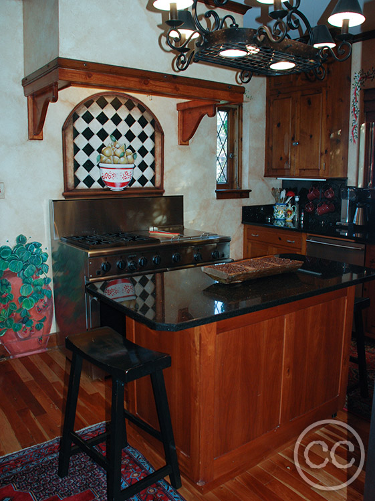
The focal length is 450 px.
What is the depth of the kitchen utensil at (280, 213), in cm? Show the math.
Opposite edges: (280, 203), (280, 220)
Real span ≈ 17.8 cm
Span in the image = 220 - 203 = 17 px
Depth = focal length · real span / span in the image = 450 · 17.8 / 17 = 471.2 cm
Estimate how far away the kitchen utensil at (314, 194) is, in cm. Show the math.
Opposite edges: (312, 187), (312, 201)
Real span ≈ 14.0 cm
Span in the image = 201 - 187 = 14 px
Depth = focal length · real span / span in the image = 450 · 14.0 / 14 = 450.0 cm
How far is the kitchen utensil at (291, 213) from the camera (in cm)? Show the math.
Opposite edges: (291, 203), (290, 222)
Real span ≈ 19.4 cm
Span in the image = √((291 - 290)² + (222 - 203)²) = 19 px
Depth = focal length · real span / span in the image = 450 · 19.4 / 19 = 459.5 cm
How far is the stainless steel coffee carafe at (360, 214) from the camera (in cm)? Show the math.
Opposite edges: (362, 204), (357, 226)
Real span ≈ 19.3 cm
Span in the image = √((362 - 357)² + (226 - 204)²) = 23 px
Depth = focal length · real span / span in the image = 450 · 19.3 / 23 = 377.6 cm
